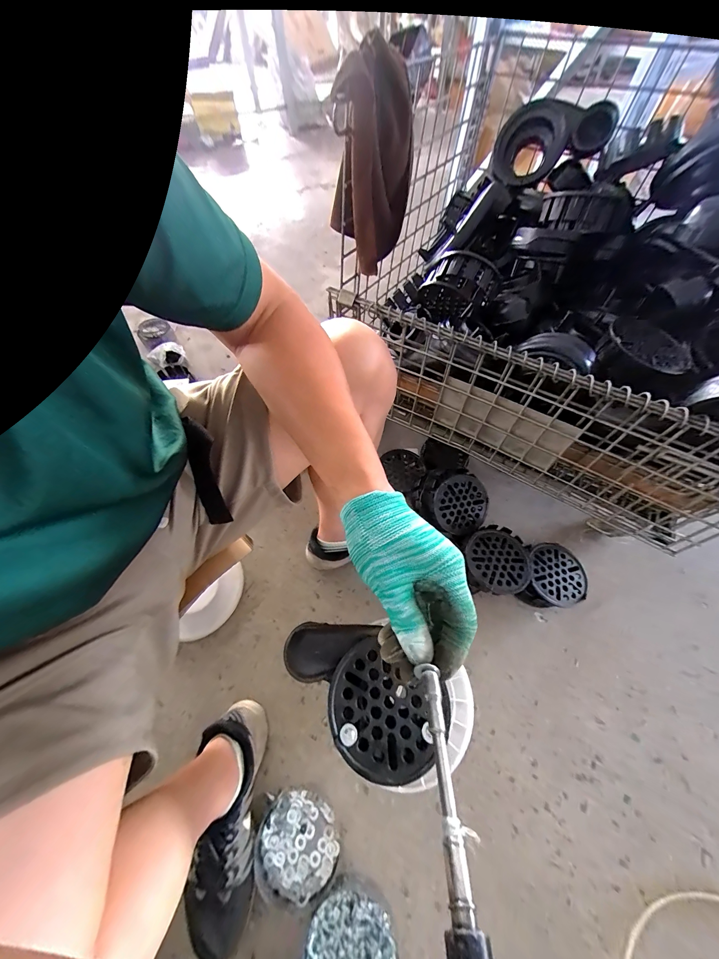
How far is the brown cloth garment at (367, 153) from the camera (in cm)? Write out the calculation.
Endpoints: (371, 30), (371, 276)
True size ≈ 37.1 cm
Size in pixels = 276 − 30 = 246 px
Focal length ≈ 300 px
Distance from the camera = focal length × true size / size in pixels = 300 × 37.1 / 246 = 45.2 cm
